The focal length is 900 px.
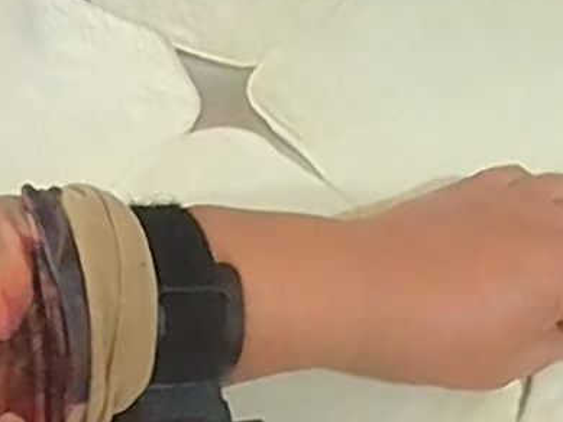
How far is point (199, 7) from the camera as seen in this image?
474 mm

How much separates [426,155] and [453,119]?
0.087 feet

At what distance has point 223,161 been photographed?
1.403 feet

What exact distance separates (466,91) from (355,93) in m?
0.054

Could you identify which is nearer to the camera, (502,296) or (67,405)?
(67,405)

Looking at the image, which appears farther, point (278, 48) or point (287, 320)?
point (278, 48)

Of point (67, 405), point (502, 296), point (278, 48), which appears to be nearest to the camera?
point (67, 405)

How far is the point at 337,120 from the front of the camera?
1.455 feet

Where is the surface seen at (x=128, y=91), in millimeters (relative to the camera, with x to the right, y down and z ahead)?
(-77, -60, 445)

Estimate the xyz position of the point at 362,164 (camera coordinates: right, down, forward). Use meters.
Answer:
(0.038, -0.023, 0.430)

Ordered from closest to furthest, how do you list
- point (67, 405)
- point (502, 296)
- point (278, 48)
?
1. point (67, 405)
2. point (502, 296)
3. point (278, 48)

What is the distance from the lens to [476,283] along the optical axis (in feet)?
1.068

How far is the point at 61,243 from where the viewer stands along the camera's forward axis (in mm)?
279

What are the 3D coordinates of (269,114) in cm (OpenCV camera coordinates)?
(-0.6, -4.8, 44.5)

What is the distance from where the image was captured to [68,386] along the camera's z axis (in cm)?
27.7

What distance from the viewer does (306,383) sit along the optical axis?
0.373 meters

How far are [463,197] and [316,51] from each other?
137mm

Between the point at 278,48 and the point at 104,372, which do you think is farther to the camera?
the point at 278,48

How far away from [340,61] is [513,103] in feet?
0.285

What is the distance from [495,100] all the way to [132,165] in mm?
180

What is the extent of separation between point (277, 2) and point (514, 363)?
0.760 ft

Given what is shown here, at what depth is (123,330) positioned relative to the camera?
0.278 m

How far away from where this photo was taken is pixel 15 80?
456 millimetres
